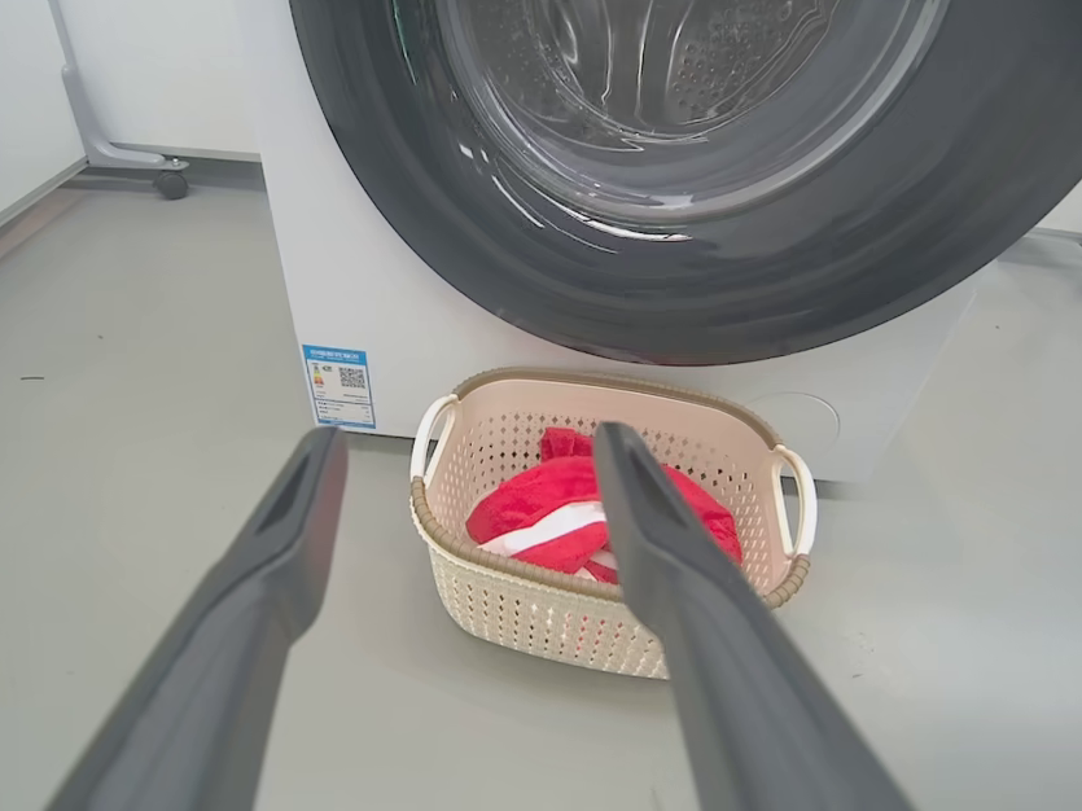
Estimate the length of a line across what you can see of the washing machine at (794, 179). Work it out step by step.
Actual size ≈ 53.7 cm
Edges: (267, 179), (1081, 179)
Size in the image = 1081 − 267 = 814 px
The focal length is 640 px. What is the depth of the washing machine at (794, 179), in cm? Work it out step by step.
Distance = focal length × actual size ÷ size in the image = 640 × 53.7 ÷ 814 = 42.2 cm
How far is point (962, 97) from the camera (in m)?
0.36
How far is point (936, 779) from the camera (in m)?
0.42
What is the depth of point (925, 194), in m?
0.39
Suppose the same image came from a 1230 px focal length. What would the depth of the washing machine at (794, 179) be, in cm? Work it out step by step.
Distance = focal length × actual size ÷ size in the image = 1230 × 53.7 ÷ 814 = 81.1 cm
